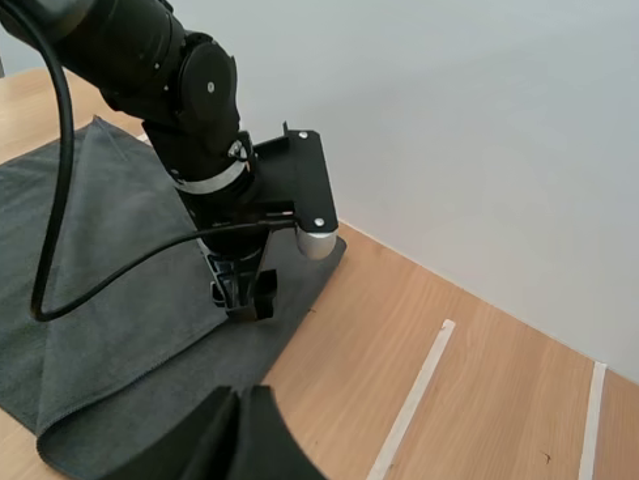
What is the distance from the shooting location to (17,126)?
61.6 cm

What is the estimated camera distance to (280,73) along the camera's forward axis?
564 mm

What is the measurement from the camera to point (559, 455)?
457mm

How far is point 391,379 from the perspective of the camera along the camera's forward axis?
0.47m

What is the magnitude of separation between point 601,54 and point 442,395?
31.8 cm

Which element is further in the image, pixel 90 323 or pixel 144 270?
pixel 144 270

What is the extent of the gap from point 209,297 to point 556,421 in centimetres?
35.6

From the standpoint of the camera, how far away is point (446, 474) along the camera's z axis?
417 mm

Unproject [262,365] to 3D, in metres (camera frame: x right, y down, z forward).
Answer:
(-0.052, 0.113, 0.448)

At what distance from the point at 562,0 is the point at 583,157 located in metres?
0.13

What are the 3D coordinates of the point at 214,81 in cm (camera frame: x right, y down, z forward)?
(-6.2, -9.3, 30.3)

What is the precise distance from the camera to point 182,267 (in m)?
0.51

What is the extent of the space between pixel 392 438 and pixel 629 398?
0.917ft

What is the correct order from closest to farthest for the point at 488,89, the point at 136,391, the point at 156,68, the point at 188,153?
the point at 156,68
the point at 188,153
the point at 136,391
the point at 488,89

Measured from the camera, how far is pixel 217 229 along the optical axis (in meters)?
0.37

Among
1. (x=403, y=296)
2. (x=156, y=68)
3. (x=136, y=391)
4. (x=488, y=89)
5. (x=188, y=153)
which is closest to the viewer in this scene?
(x=156, y=68)

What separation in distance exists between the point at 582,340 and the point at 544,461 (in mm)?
160

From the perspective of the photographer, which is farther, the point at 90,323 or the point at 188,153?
the point at 90,323

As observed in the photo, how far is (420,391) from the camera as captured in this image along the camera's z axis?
1.552 feet

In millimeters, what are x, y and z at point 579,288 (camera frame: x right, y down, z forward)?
(266, 50, 523)

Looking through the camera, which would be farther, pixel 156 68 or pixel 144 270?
pixel 144 270

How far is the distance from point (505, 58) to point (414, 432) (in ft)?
1.09

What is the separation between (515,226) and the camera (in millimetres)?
521
